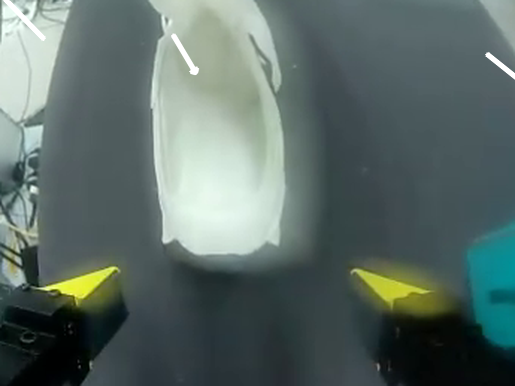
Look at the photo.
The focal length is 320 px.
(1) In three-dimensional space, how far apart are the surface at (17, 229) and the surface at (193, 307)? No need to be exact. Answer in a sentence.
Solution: The Euclidean distance from the surface at (17, 229) to the surface at (193, 307) measures 90 cm.
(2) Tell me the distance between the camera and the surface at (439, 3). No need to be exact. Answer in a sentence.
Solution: Measured from the camera, the surface at (439, 3) is 37 cm away.
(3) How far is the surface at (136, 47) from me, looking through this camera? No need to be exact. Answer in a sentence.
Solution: Measured from the camera, the surface at (136, 47) is 30 cm away.
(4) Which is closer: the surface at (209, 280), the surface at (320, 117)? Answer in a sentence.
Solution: Checking the surface at (209, 280) against the surface at (320, 117), the one with less depth is the surface at (209, 280).
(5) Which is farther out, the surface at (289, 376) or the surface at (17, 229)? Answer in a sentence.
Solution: As for the surface at (289, 376) and the surface at (17, 229), the farther away is the surface at (17, 229).
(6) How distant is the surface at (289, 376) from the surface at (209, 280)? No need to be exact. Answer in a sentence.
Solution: A string stretched from the surface at (209, 280) to the surface at (289, 376) would measure 10 cm.
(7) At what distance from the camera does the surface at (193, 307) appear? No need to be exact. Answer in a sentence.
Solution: The distance from the camera to the surface at (193, 307) is 24 cm.
